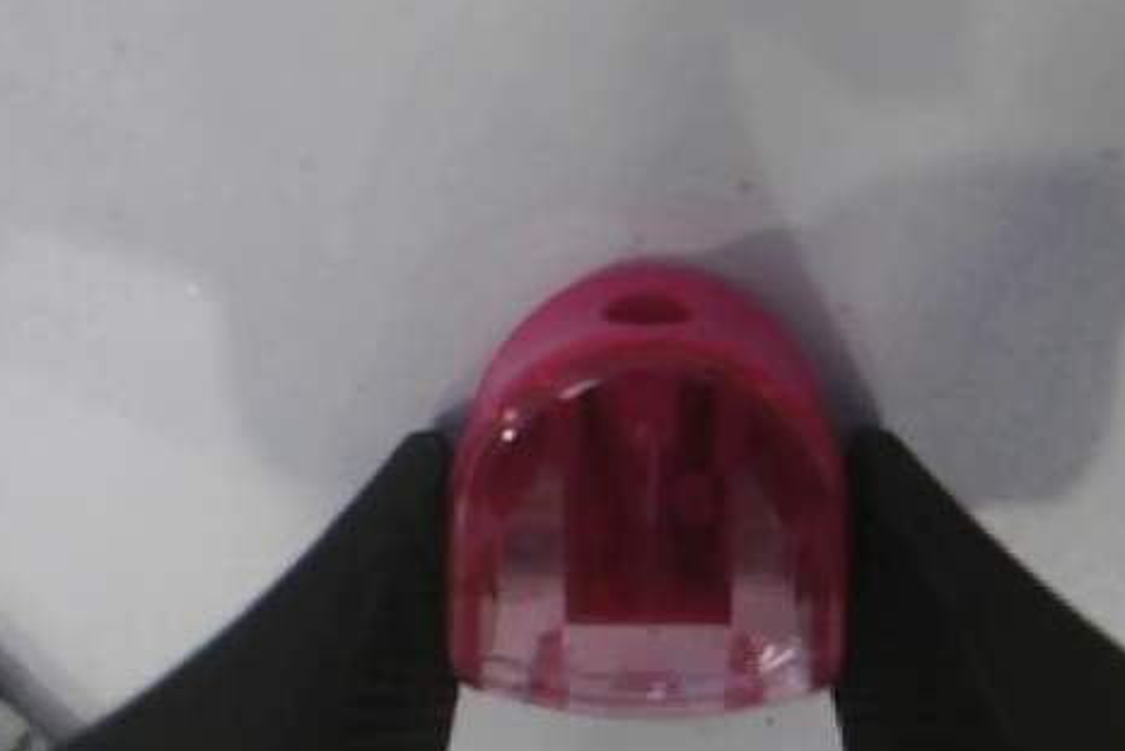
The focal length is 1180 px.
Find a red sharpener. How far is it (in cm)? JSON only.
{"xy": [648, 517], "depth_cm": 10.4}
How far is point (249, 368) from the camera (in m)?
0.118
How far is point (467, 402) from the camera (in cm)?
11.8
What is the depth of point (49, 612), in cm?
12.8
